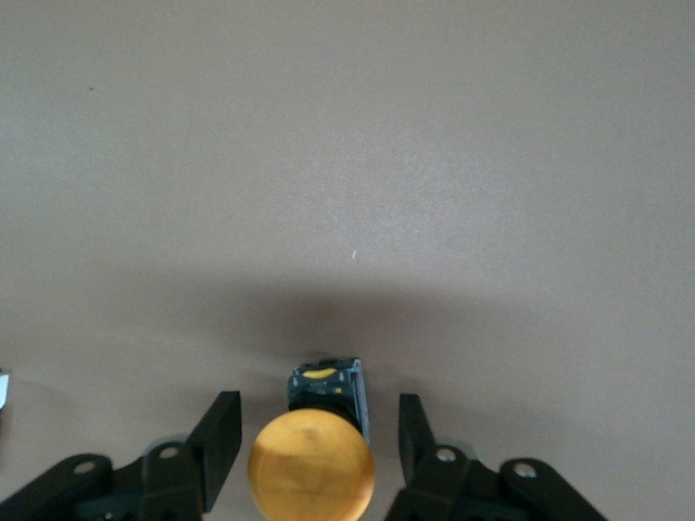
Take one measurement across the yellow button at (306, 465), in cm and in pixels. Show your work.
Real size ~ 3.8 cm
Endpoints: (249, 465), (373, 465)
Size in the image = 373 - 249 = 124 px
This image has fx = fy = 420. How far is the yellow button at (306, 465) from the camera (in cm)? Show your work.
Distance from the camera = focal length * real size / size in the image = 420 * 3.8 / 124 = 12.9 cm
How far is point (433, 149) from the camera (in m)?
0.20
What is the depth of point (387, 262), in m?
0.20
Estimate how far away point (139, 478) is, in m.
0.11
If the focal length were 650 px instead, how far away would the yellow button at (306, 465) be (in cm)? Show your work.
Distance from the camera = focal length * real size / size in the image = 650 * 3.8 / 124 = 19.9 cm
